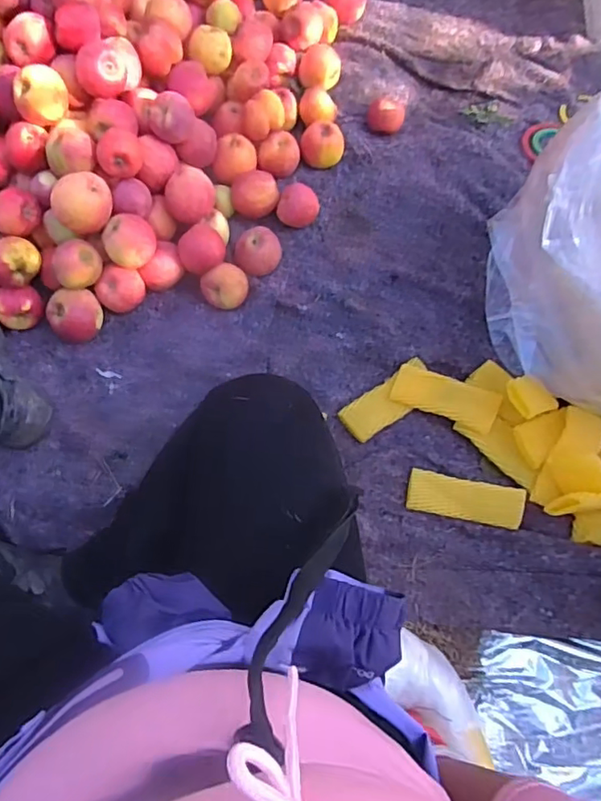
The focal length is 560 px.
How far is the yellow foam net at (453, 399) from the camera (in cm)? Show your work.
Endpoints: (393, 382), (497, 416)
Physical span ≈ 16.4 cm
Span in pixels = sqrt((497 - 393)^2 + (416 - 382)^2) = 109 px
Distance = focal length * physical span / span in pixels = 560 * 16.4 / 109 = 84.3 cm
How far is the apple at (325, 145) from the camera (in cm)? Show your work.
Endpoints: (322, 121), (322, 169)
Physical span ≈ 8.6 cm
Span in pixels = 169 - 121 = 48 px
Distance = focal length * physical span / span in pixels = 560 * 8.6 / 48 = 100.3 cm
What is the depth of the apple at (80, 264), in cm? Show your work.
Endpoints: (51, 263), (103, 263)
Physical span ≈ 8.0 cm
Span in pixels = 103 - 51 = 52 px
Distance = focal length * physical span / span in pixels = 560 * 8.0 / 52 = 86.2 cm
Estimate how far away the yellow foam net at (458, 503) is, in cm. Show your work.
Endpoints: (406, 489), (524, 512)
Physical span ≈ 17.3 cm
Span in pixels = sqrt((524 - 406)^2 + (512 - 489)^2) = 120 px
Distance = focal length * physical span / span in pixels = 560 * 17.3 / 120 = 80.7 cm
